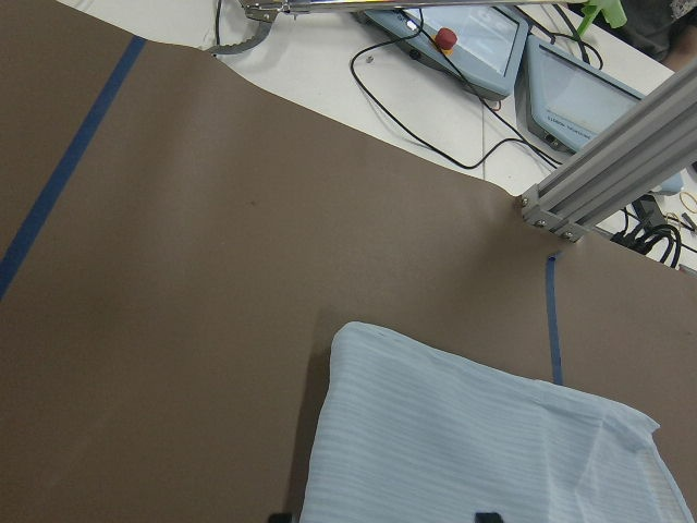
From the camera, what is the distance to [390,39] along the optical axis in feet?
2.35

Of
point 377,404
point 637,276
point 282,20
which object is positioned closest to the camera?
point 377,404

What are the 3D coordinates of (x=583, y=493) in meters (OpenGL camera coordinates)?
(0.174, -0.169, -0.374)

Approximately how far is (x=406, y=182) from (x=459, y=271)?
0.09 metres

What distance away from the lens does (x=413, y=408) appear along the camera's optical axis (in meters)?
0.35

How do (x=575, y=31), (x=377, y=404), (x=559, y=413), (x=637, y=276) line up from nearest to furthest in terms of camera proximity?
(x=377, y=404)
(x=559, y=413)
(x=637, y=276)
(x=575, y=31)

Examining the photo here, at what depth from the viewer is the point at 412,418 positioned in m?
0.35

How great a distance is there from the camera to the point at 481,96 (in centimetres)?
73.9

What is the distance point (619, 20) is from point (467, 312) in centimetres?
84.2

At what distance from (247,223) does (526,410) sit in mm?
252

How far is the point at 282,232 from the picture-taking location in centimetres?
37.1

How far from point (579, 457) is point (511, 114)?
0.53 meters

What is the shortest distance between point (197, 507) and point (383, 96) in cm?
53.6

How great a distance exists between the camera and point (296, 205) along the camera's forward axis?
0.39 m

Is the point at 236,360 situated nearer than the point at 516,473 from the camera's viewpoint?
Yes

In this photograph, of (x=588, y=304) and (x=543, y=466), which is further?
(x=588, y=304)

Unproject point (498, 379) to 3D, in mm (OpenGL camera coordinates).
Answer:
(112, -86, -380)

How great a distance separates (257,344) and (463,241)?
8.32 inches

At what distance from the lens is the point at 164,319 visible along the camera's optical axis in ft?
1.01

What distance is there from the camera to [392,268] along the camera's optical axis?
0.40 metres

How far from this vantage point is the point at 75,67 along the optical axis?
14.27 inches

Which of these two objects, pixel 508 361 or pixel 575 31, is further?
pixel 575 31

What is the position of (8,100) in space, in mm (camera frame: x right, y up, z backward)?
(-223, 107, -330)
